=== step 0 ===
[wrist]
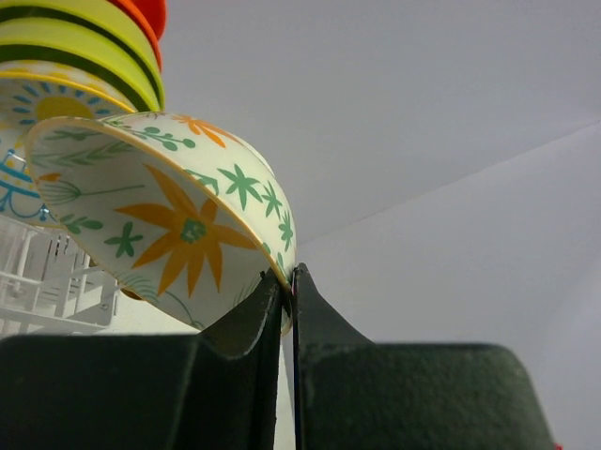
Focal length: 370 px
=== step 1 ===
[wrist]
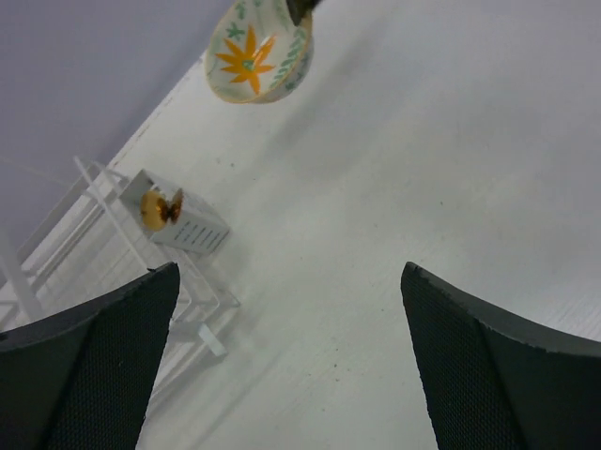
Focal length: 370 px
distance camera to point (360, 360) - 0.410 metres
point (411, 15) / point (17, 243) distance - 0.738 metres
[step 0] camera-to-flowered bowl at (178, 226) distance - 0.189 metres
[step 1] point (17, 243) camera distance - 0.634 metres
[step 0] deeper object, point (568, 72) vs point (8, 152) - point (568, 72)
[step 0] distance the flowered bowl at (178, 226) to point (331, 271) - 0.870 metres
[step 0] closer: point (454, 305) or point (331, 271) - point (454, 305)
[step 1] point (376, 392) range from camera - 0.396 metres
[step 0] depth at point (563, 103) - 0.765 metres
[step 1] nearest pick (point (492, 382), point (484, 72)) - point (492, 382)
